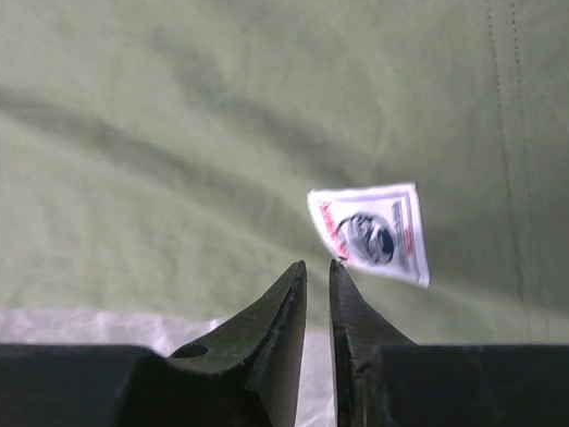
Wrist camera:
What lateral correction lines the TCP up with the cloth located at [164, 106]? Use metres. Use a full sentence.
Measured left/right from the fingertips, the cloth located at [164, 106] sits 0.068 m to the left.
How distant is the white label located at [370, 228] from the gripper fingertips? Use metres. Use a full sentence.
The white label located at [370, 228] sits 0.035 m from the gripper's fingertips.
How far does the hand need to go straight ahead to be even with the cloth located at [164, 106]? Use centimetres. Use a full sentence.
The forward offset of the cloth located at [164, 106] from the gripper's fingertips along the gripper's axis is 7.6 cm.
